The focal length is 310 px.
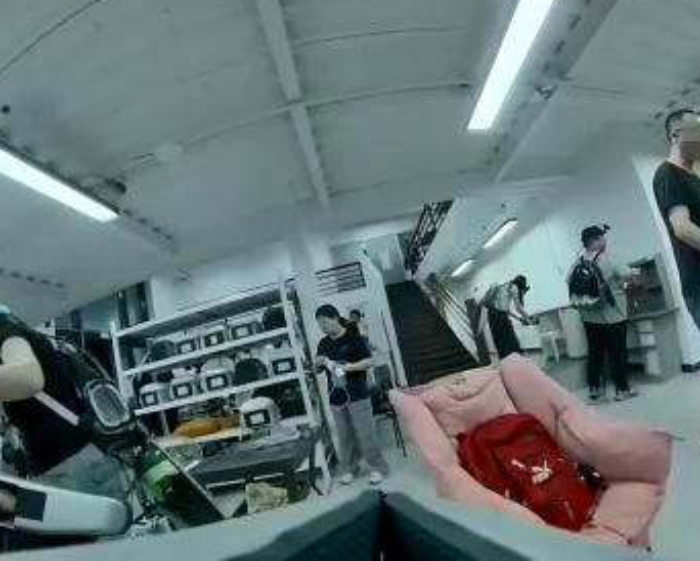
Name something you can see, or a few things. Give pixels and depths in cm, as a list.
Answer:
- backpack (529, 463): 73.4 cm

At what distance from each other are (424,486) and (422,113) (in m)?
3.076

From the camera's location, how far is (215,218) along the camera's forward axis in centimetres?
348.0

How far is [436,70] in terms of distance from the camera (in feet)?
6.992

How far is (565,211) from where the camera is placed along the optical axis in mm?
3854

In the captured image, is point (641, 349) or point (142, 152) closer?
point (142, 152)

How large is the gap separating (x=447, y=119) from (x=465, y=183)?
1095 millimetres

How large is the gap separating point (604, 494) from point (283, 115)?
2.863 metres

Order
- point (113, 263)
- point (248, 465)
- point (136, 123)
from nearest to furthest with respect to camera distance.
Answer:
point (248, 465) < point (136, 123) < point (113, 263)

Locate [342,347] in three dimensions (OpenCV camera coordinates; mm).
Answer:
(-64, 554, 2570)

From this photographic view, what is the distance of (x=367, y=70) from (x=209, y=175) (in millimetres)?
1635

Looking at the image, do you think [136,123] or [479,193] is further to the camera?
[479,193]

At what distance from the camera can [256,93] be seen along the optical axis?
2.036 meters

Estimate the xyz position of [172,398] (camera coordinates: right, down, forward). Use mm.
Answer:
(-1893, 1171, 2911)

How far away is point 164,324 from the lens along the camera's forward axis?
9.838 feet

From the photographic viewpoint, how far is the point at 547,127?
2.935 metres

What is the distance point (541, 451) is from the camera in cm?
77.5

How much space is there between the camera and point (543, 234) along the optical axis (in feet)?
14.434
